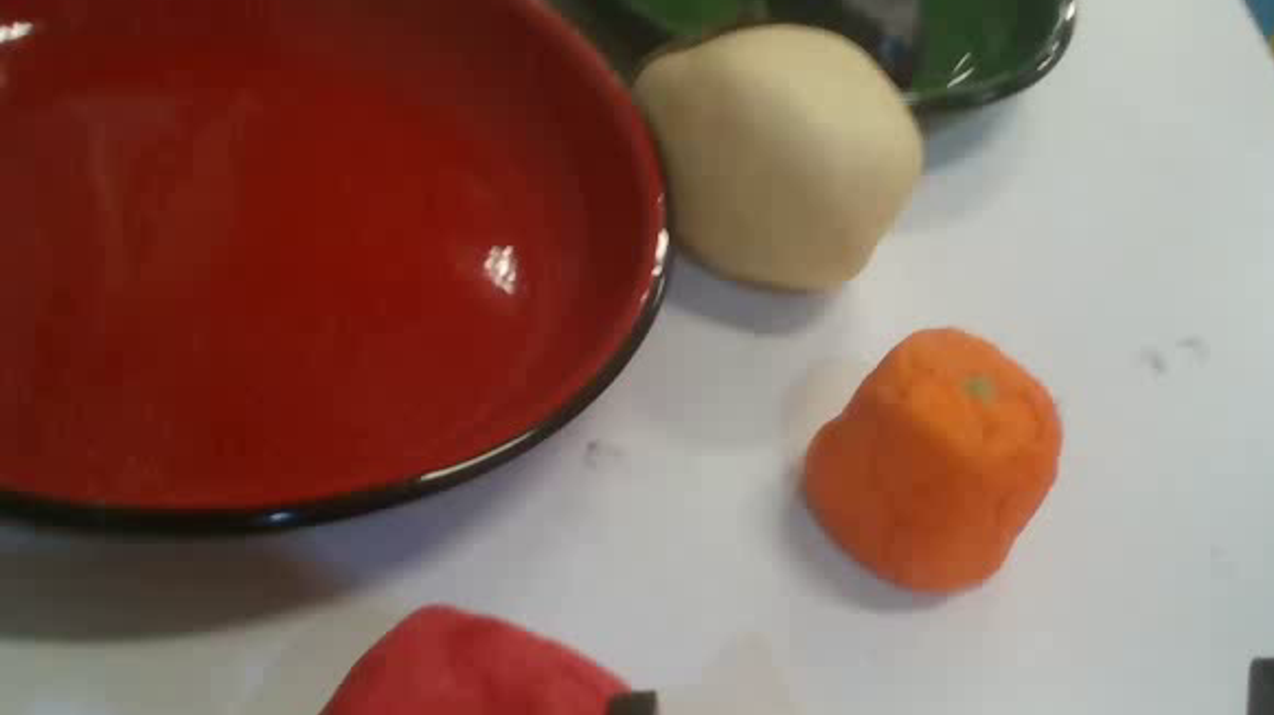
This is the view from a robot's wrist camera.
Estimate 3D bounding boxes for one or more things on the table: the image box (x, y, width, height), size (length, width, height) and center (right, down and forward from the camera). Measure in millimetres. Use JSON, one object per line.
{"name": "orange clay lump", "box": [803, 329, 258, 263], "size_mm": [54, 48, 50], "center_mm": [78, 32, 344]}

